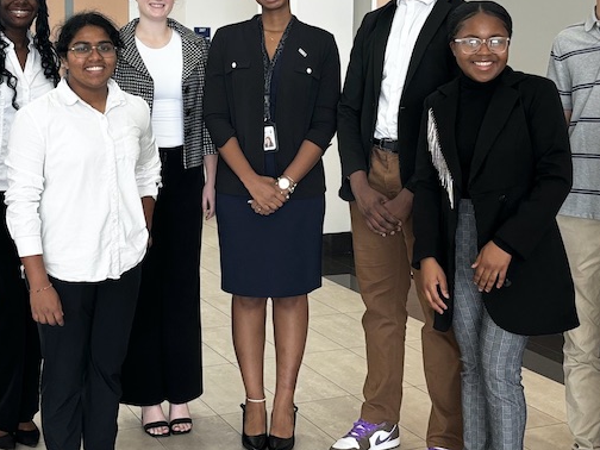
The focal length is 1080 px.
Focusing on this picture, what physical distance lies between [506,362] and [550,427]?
124 centimetres

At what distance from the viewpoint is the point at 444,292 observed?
3017mm

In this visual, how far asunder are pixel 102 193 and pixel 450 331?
3.64 feet

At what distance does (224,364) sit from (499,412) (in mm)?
2168

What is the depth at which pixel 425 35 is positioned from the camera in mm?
3389

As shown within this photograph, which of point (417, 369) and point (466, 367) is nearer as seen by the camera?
point (466, 367)

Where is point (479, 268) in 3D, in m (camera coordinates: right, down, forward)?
(0.47, 0.12, 2.89)

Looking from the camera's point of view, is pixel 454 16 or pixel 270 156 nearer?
pixel 454 16

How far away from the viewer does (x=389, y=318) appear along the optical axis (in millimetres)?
3658

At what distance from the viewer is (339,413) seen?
424 centimetres

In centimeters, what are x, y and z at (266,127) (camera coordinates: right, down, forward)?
(-11, -32, 354)

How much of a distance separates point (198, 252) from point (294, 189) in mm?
503

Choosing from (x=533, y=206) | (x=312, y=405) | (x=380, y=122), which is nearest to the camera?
(x=533, y=206)

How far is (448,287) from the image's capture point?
3.04m

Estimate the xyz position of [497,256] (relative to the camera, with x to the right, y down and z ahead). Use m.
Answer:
(0.51, 0.08, 2.83)

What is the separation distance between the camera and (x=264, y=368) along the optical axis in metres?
4.83

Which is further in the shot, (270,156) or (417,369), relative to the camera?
(417,369)

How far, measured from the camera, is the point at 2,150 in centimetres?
348

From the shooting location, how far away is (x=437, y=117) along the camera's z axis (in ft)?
9.76

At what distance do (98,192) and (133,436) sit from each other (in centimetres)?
128

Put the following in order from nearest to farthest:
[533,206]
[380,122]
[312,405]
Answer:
[533,206] < [380,122] < [312,405]

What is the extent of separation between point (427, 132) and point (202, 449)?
1.49 m

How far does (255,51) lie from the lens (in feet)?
11.6
